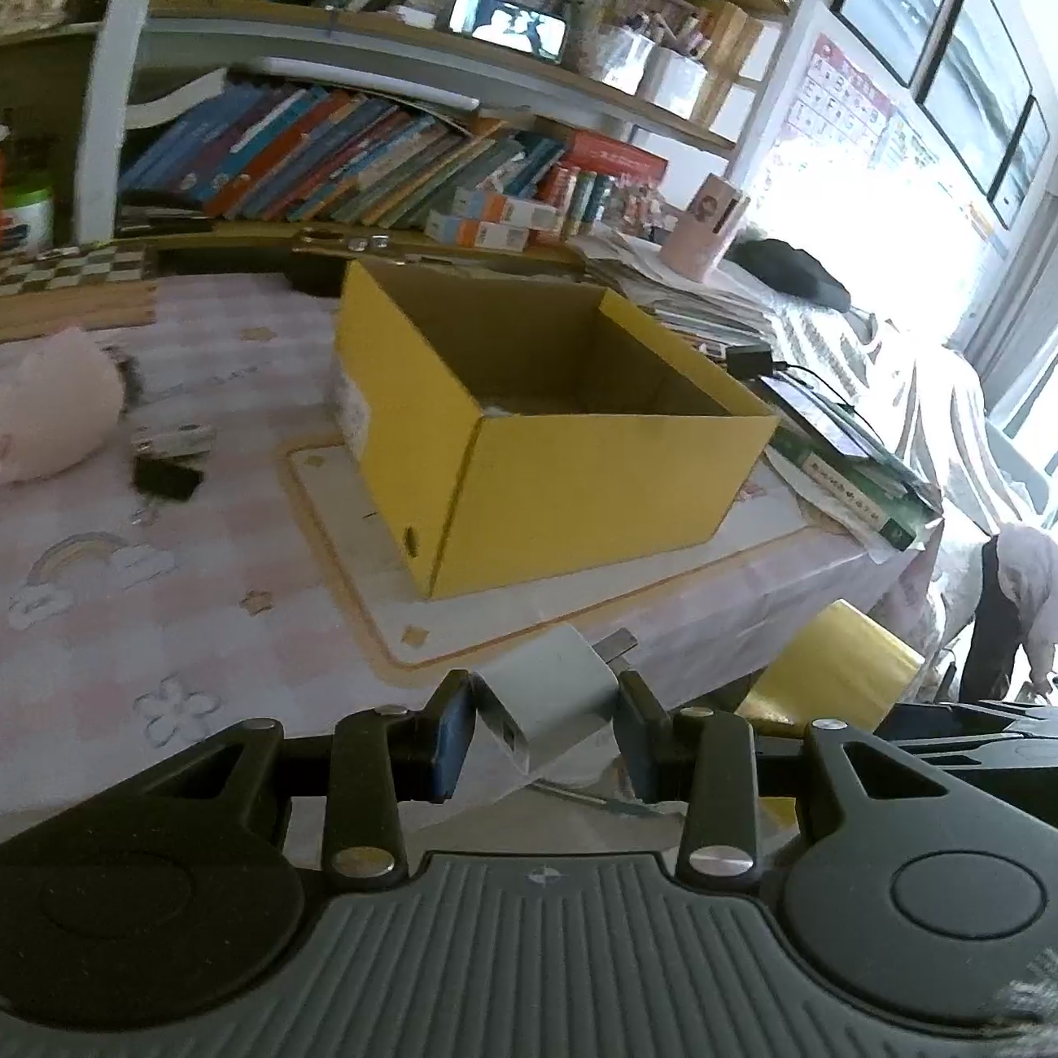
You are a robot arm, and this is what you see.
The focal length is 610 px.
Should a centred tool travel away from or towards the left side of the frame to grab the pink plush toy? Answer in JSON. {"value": "towards"}
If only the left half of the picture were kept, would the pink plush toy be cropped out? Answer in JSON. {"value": "no"}
